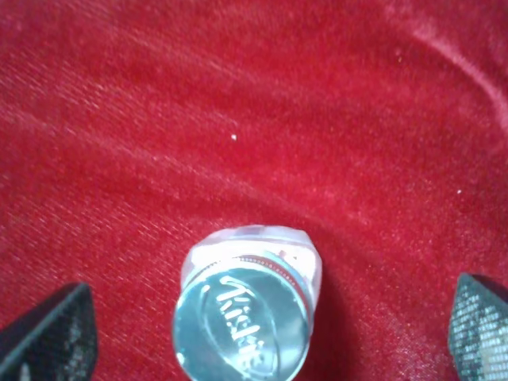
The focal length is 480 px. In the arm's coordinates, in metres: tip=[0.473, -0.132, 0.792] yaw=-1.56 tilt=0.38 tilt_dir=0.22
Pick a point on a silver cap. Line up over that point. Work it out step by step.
Silver cap: pixel (242, 321)
Going straight down, the gripper lands at: (270, 315)
Offset right in the image: about -0.006 m
Offset up in the image: about 0.003 m
Image right, in the arm's axes = (cos(yaw), sin(yaw)) = (cos(-1.56), sin(-1.56)) = (0.011, -1.000)
Image up, in the arm's axes = (-sin(yaw), cos(yaw)) = (1.000, 0.011)
Move = offset right * image right + offset up * image up = -0.006 * (0.011, -1.000) + 0.003 * (1.000, 0.011) = (0.003, 0.006) m
Goal = tip + move = (0.473, -0.132) + (0.003, 0.006) = (0.476, -0.126) m
Distance to move = sqrt(0.003^2 + 0.006^2) = 0.007 m
Already lined up (within 0.02 m)? 0.007 < 0.02, so yes
